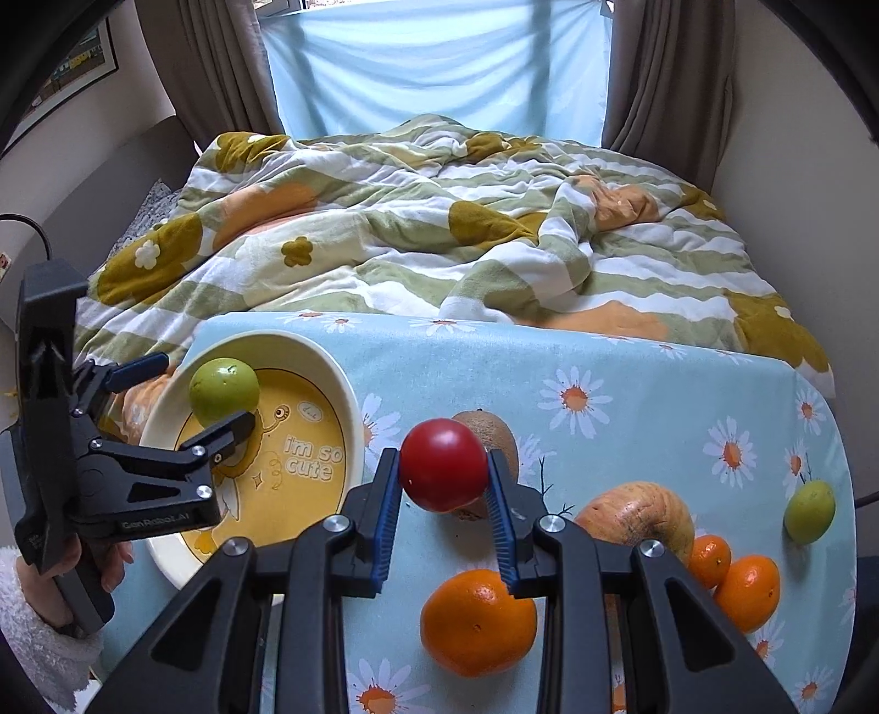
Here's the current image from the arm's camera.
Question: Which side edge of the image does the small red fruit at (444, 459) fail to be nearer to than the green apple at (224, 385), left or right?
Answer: Left

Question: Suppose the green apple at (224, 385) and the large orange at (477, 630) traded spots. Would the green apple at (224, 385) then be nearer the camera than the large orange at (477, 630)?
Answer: Yes

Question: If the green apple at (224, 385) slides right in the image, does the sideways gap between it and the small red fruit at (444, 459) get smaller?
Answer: Yes

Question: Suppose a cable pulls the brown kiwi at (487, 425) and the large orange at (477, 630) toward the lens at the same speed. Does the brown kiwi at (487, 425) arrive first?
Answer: No

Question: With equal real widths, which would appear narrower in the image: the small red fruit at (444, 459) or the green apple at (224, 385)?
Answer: The green apple

